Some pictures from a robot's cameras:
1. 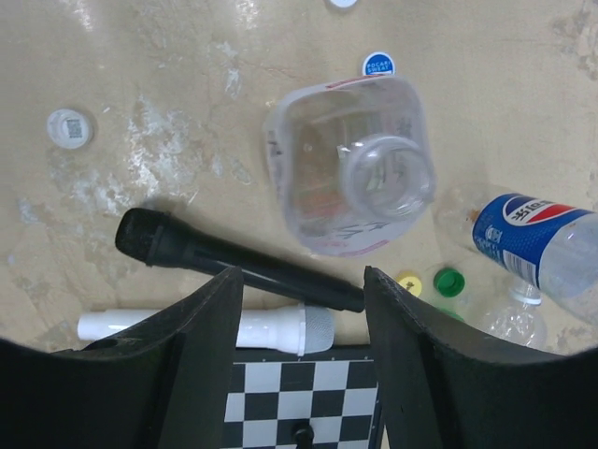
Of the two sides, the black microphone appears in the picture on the left.
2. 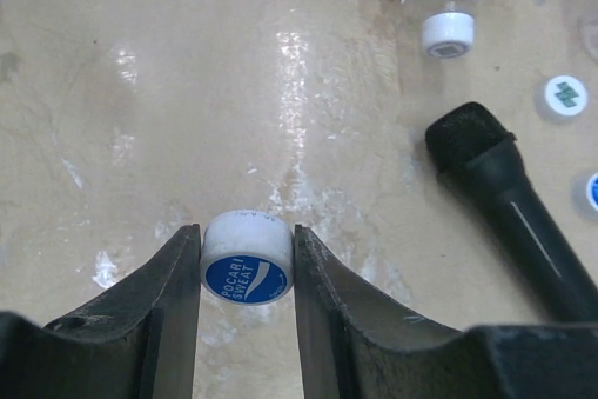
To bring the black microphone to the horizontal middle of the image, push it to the left.
